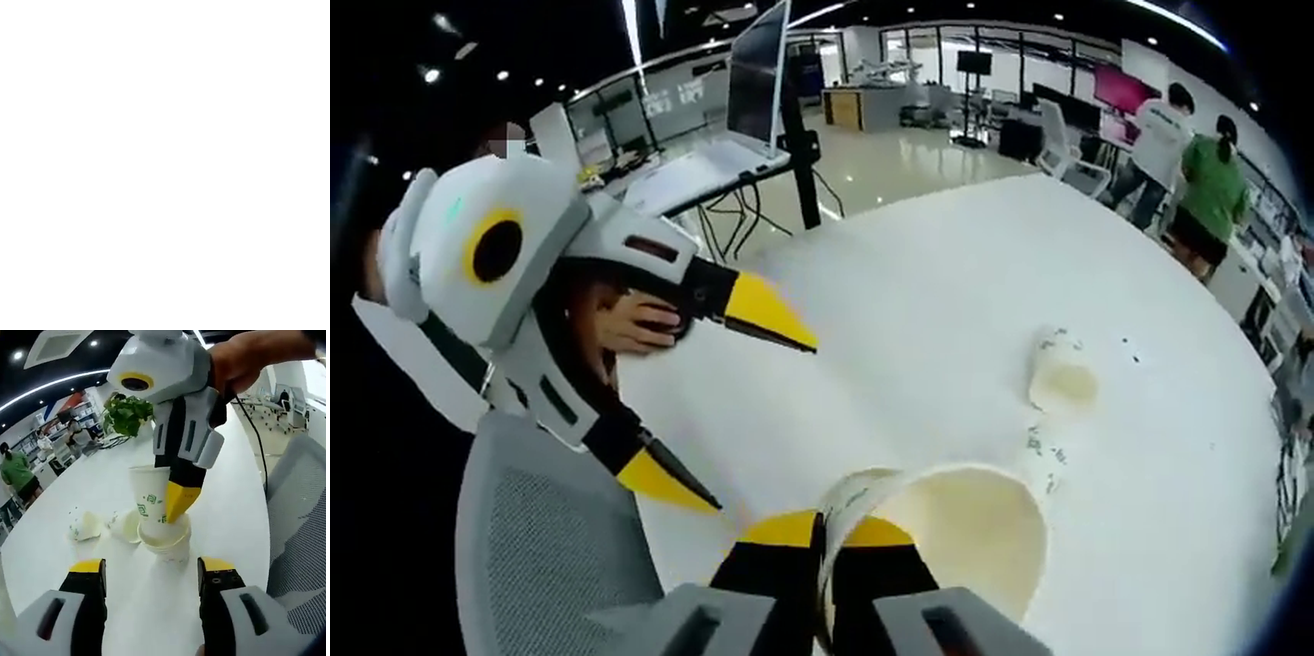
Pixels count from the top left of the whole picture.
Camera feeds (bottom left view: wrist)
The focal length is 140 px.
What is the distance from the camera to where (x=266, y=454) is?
68.82 inches

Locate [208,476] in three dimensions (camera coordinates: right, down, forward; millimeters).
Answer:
(135, -49, 411)

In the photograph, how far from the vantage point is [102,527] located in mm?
367

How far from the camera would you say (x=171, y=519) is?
0.498 ft

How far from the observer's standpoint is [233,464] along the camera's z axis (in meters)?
0.419

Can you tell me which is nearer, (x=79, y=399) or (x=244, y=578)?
(x=244, y=578)

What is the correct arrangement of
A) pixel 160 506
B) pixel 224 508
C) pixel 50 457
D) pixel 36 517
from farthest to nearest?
pixel 50 457 → pixel 36 517 → pixel 224 508 → pixel 160 506

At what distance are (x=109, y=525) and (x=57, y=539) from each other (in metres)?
0.263

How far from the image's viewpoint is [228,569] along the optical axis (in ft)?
0.275

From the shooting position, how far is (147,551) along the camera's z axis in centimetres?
28.1

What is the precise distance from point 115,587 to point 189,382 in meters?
0.329

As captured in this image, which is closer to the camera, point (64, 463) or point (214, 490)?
point (214, 490)

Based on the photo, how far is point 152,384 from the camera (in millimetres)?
97

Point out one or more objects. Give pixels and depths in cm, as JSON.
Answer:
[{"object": "white desk", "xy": [152, 602], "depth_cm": 19.7}]

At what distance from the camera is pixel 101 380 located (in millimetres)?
4443

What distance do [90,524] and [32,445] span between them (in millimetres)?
4929

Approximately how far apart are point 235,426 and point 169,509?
0.758 metres

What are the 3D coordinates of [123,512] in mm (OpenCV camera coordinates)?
(-83, 42, 293)
